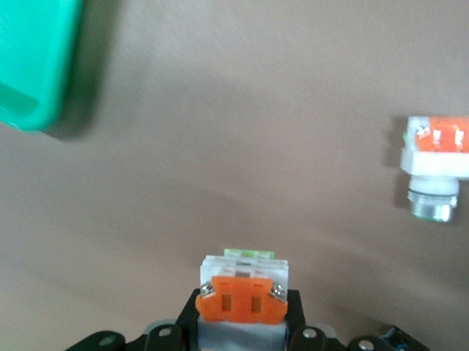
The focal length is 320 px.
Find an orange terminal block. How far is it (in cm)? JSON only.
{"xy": [236, 298], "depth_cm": 12.0}
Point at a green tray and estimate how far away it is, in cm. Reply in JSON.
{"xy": [39, 29], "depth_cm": 23.3}
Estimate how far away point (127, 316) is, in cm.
28.4
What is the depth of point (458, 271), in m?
0.224
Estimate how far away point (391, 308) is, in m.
0.239
